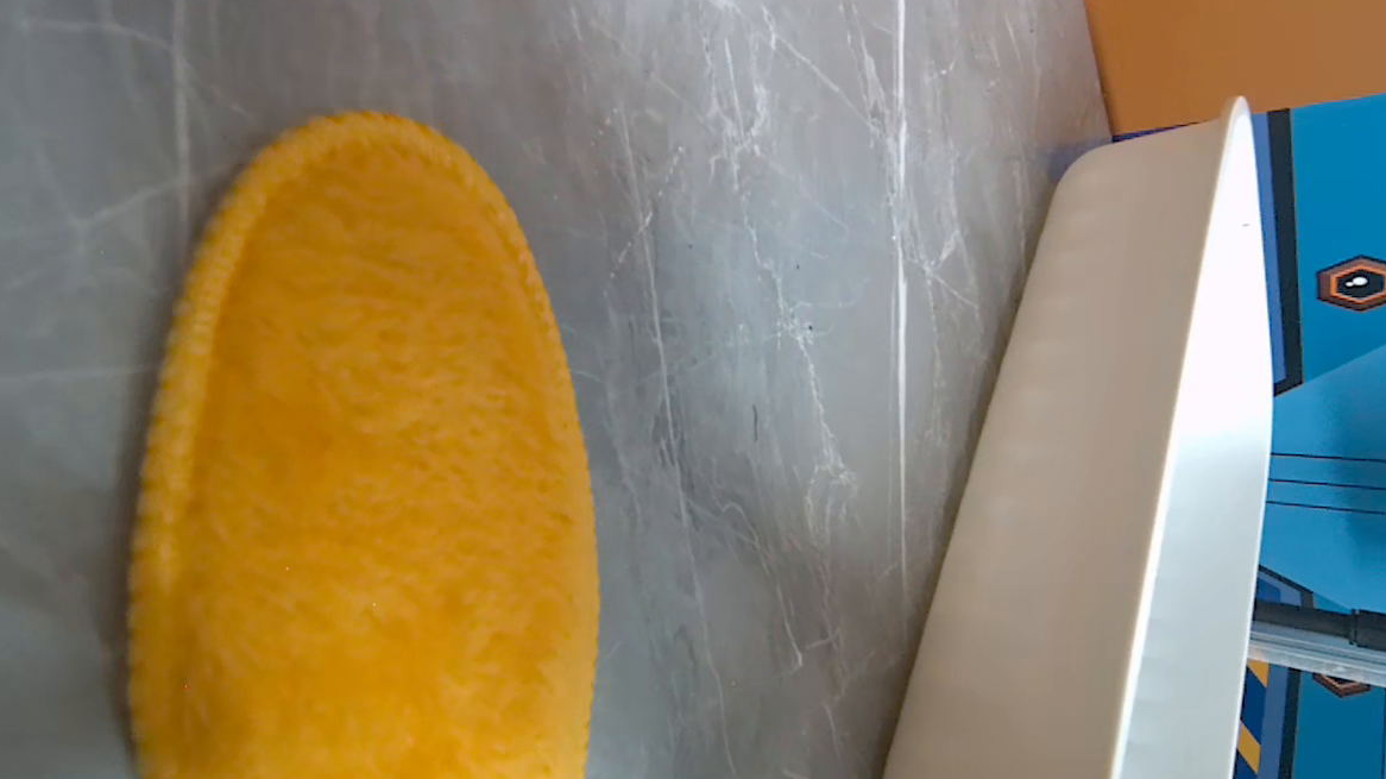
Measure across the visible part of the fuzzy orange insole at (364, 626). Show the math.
Real size ~ 7.7 cm
Edge pixels: (131, 633), (596, 621)
Size in the image = sqrt((596 - 131)**2 + (633 - 621)**2) = 465 px
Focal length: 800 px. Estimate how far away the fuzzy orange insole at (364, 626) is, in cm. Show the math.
Distance from the camera = focal length * real size / size in the image = 800 * 7.7 / 465 = 13.2 cm
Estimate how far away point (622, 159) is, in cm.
16.8
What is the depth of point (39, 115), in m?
0.096
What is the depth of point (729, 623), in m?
0.203
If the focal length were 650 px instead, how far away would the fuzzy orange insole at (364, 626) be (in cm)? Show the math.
Distance from the camera = focal length * real size / size in the image = 650 * 7.7 / 465 = 10.8 cm
